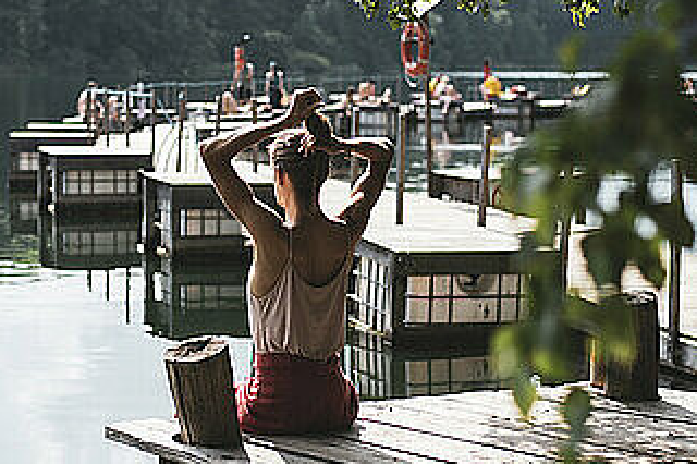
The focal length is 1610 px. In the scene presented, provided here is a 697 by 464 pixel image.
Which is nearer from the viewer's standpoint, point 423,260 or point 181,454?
point 181,454

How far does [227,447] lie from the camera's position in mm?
4780

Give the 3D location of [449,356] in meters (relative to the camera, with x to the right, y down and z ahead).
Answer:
(0.75, 0.93, 12.10)

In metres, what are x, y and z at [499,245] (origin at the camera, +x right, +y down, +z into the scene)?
(1.12, 0.10, 12.03)

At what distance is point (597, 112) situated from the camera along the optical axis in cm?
157

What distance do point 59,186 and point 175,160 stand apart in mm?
3209

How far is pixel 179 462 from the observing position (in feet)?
15.9

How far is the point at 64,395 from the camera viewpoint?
11526 millimetres

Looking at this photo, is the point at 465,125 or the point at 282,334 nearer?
the point at 282,334

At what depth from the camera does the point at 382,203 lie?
54.4 feet

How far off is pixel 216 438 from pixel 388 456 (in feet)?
1.69

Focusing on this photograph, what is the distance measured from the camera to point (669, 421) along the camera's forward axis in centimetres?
531

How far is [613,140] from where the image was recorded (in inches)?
61.9

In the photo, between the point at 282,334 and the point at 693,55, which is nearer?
the point at 693,55

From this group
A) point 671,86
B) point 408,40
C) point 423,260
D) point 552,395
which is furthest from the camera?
point 408,40

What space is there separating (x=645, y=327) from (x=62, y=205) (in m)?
17.0

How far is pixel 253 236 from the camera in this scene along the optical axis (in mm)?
5105

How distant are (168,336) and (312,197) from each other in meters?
8.87

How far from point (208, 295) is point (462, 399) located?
34.0 feet

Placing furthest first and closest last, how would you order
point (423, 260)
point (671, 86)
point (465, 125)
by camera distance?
point (465, 125) > point (423, 260) > point (671, 86)

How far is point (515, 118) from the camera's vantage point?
1936 inches

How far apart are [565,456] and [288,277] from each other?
3.57 meters

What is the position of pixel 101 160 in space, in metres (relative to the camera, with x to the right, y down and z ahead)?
(-3.40, -0.99, 21.97)
